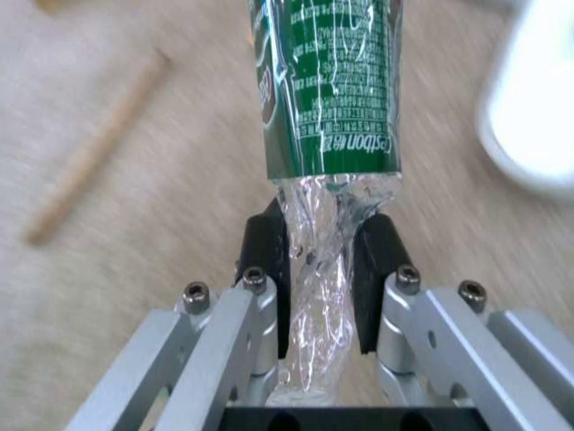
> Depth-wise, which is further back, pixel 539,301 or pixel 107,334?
pixel 107,334
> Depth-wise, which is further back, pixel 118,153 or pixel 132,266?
pixel 118,153
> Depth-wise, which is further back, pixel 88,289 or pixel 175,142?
pixel 175,142
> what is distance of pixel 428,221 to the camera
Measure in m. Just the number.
0.256
